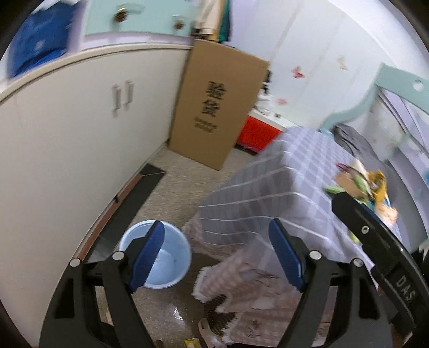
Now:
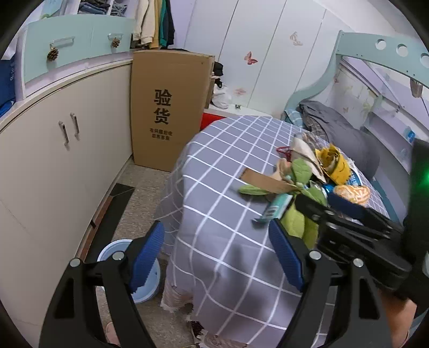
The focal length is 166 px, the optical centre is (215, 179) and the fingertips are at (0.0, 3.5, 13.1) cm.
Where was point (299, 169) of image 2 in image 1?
[361, 183]
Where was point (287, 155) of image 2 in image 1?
[345, 170]
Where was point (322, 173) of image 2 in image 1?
[370, 190]
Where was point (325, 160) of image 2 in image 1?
[371, 181]
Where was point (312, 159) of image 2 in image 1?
[366, 178]
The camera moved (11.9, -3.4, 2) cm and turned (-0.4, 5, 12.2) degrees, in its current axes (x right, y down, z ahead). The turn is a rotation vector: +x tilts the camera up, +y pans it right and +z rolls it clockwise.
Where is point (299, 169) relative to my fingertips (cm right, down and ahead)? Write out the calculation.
In image 1: (361, 183)
Lens distortion: too large to triangulate
Depth ~ 21.6 cm
Right of the camera ~ 12.1 cm
Down from the camera ~ -1.4 cm
From the fingertips = (right, down, depth) - fingertips = (12.1, -1.4, 21.6) - (0.0, 3.5, 13.1) = (12.1, -4.9, 8.5) cm
Is that point where the fingertips would close? no
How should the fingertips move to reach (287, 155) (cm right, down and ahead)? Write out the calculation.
In image 1: (345, 170)
Lens distortion: too large to triangulate
Depth ~ 30.0 cm
Right of the camera ~ 14.0 cm
Down from the camera ~ -4.7 cm
From the fingertips = (right, down, depth) - fingertips = (14.0, -4.7, 30.0) - (0.0, 3.5, 13.1) = (14.0, -8.2, 16.9) cm
Is that point where the fingertips would close? no
